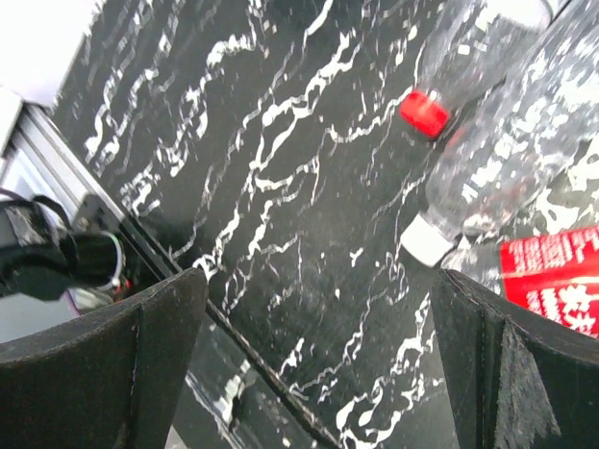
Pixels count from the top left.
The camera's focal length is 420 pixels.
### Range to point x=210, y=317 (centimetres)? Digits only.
42.6

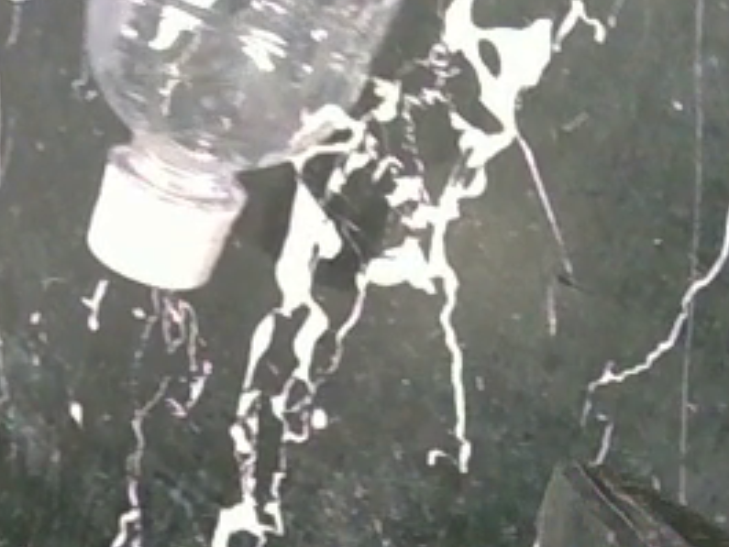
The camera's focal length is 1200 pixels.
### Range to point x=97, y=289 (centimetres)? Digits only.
34.5

